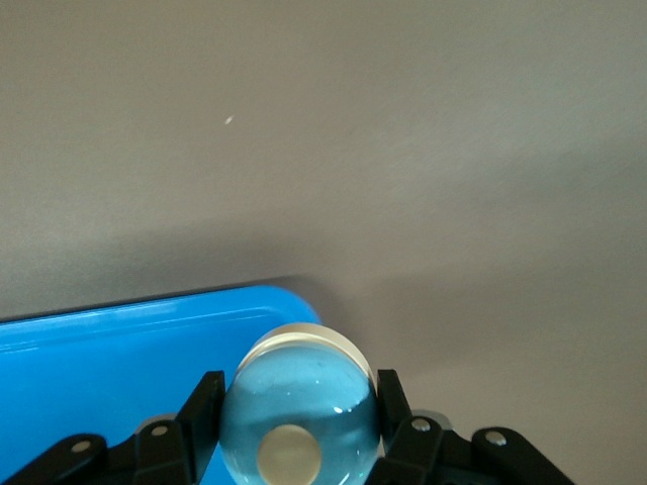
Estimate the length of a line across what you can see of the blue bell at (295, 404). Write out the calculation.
Physical span ≈ 5.4 cm
Edges: (223, 404), (376, 404)
Apparent span = 376 - 223 = 153 px
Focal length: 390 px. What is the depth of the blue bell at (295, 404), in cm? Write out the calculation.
Distance = focal length · physical span / apparent span = 390 · 5.4 / 153 = 13.8 cm
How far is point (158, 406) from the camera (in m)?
0.267
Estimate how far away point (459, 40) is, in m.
0.248
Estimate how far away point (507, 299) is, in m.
0.261
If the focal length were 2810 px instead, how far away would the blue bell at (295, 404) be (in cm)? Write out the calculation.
Distance = focal length · physical span / apparent span = 2810 · 5.4 / 153 = 99.2 cm
